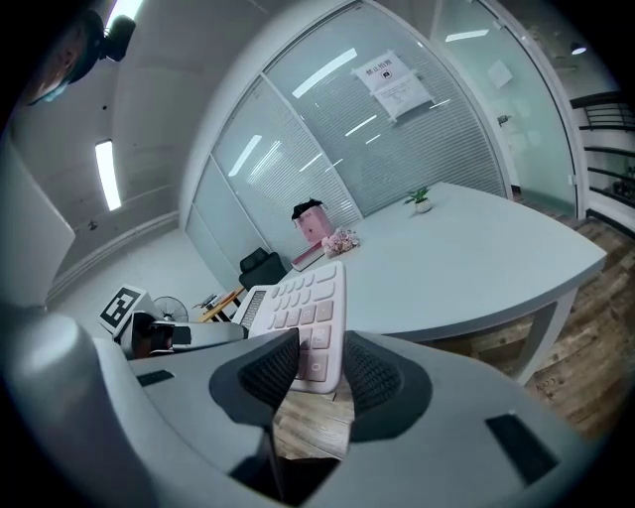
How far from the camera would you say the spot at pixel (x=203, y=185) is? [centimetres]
175.8

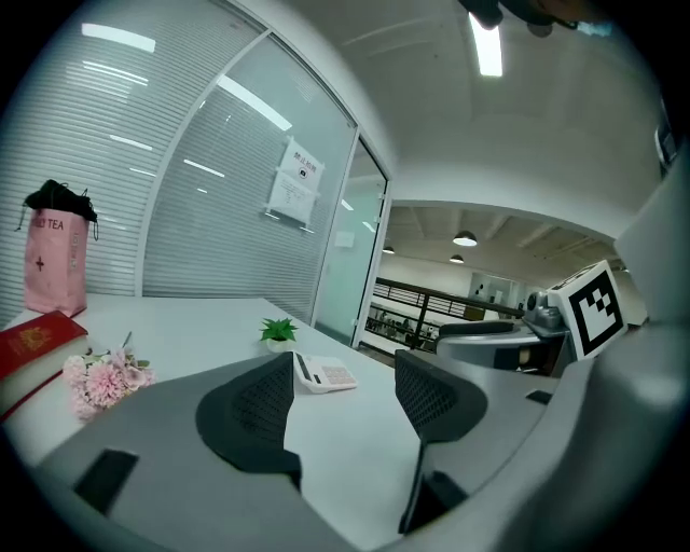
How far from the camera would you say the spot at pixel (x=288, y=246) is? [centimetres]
104.3

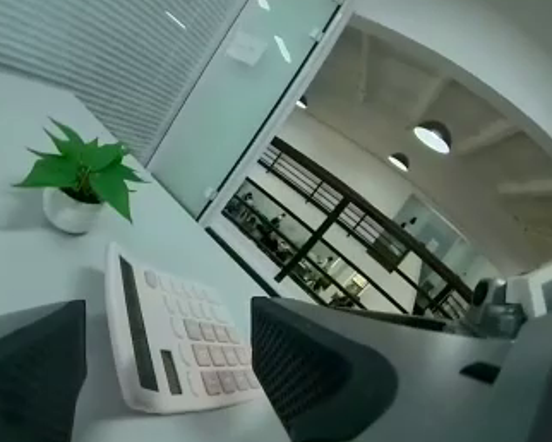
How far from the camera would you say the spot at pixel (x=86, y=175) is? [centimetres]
17.2

